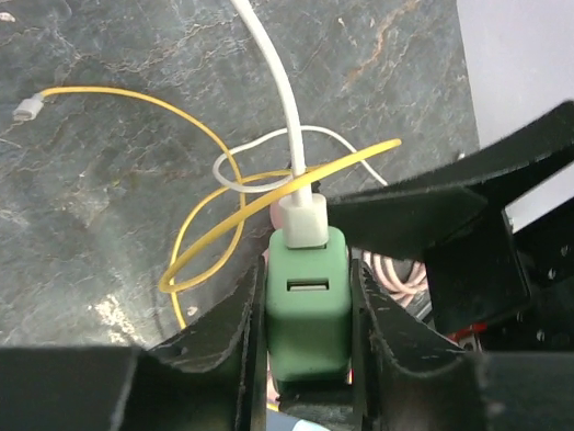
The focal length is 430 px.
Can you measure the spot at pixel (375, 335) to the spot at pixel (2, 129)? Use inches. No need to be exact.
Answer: 9 in
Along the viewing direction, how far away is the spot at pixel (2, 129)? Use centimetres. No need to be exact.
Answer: 24 cm
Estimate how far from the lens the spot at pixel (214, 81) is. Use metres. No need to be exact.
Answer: 0.31 m
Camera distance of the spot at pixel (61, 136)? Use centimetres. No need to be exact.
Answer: 25 cm
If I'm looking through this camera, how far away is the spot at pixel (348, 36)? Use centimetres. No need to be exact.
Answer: 40 cm
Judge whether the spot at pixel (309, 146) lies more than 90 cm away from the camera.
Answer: No
